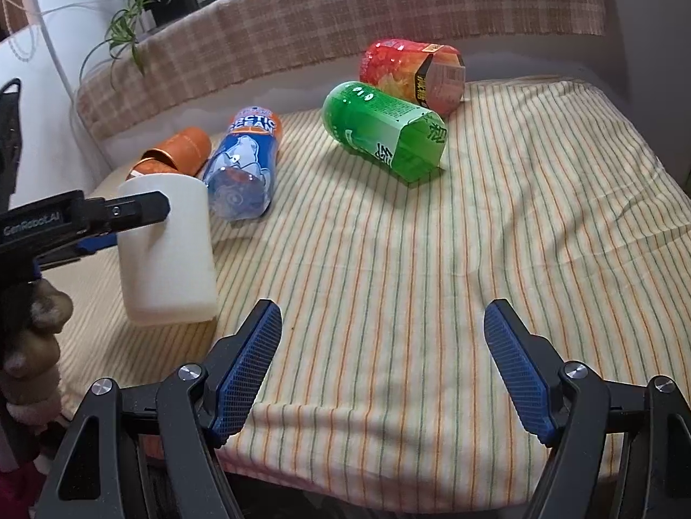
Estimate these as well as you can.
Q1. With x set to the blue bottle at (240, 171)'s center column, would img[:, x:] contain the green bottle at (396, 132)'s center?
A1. Yes

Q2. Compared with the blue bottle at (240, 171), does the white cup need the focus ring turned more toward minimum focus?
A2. Yes

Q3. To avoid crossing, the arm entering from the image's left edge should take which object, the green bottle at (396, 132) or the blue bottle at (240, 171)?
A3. The blue bottle

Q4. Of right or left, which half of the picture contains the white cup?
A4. Left

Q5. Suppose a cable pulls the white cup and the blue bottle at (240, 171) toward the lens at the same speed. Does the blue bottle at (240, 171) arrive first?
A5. No

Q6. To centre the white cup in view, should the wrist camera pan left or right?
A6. Left

